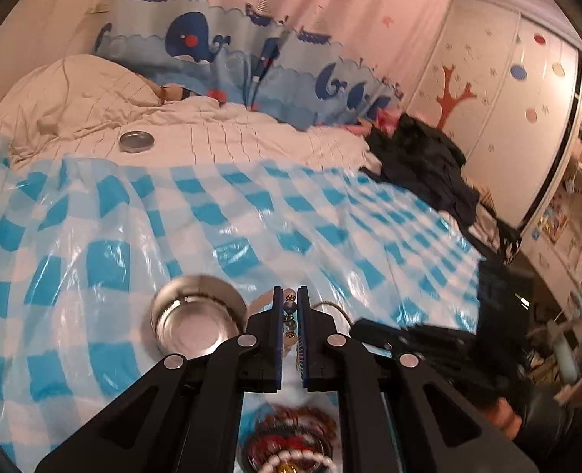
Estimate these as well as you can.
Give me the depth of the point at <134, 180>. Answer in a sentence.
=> The point at <134, 180> sits about 36.7cm away.
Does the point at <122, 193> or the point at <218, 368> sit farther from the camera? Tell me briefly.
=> Probably the point at <122, 193>.
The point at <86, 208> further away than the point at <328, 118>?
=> no
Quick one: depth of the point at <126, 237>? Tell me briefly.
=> 22.4cm from the camera.
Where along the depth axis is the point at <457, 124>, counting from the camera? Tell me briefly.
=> Estimated at 121.9cm.
